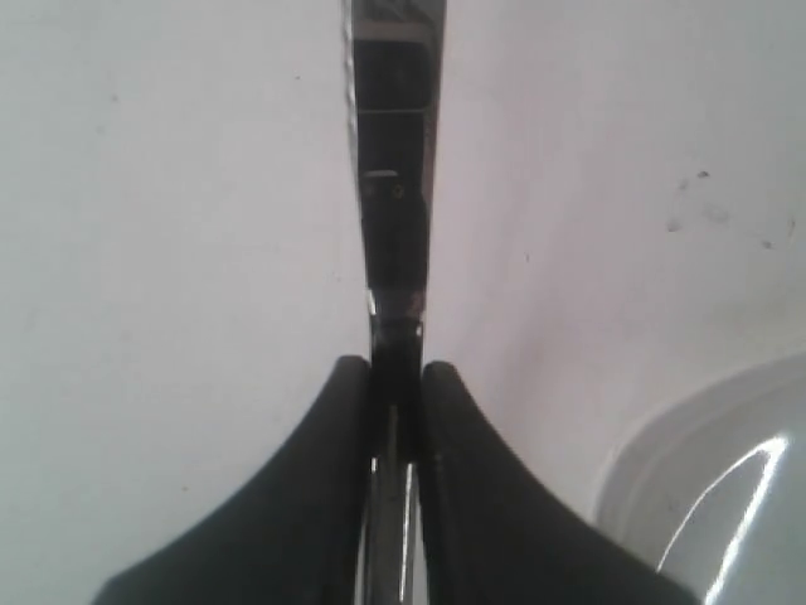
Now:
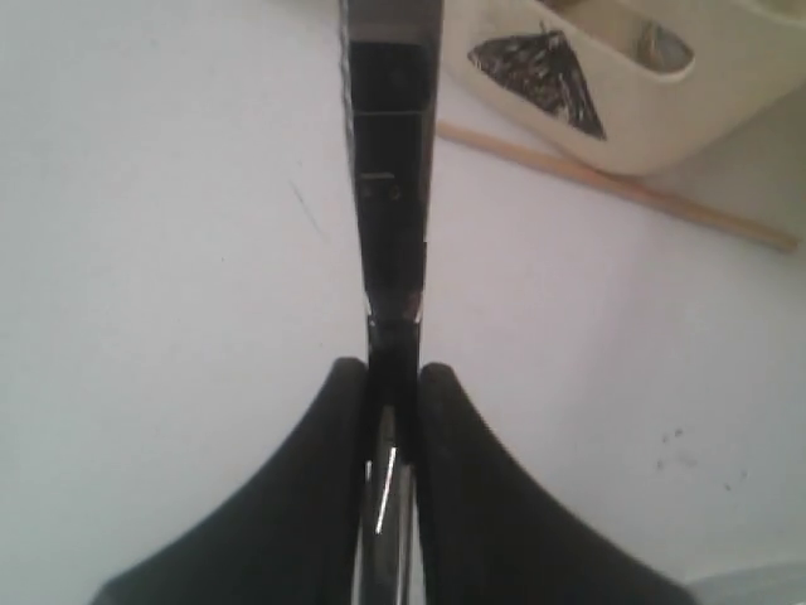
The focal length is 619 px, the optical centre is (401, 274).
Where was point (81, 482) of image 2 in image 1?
out of view
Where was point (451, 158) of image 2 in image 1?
out of view
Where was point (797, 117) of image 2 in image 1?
out of view
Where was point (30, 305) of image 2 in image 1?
out of view
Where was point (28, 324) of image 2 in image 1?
out of view
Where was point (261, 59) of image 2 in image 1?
out of view
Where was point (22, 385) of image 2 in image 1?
out of view
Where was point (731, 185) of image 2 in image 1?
out of view
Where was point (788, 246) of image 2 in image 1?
out of view
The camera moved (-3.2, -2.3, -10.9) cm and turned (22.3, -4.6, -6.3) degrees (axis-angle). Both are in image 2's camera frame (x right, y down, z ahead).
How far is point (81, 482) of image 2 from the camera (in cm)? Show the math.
Match in image 1: out of view, so can't triangulate
Estimated depth ~ 29.1 cm
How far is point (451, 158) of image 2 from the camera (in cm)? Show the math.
Match in image 1: out of view, so can't triangulate
Estimated depth ~ 35.1 cm
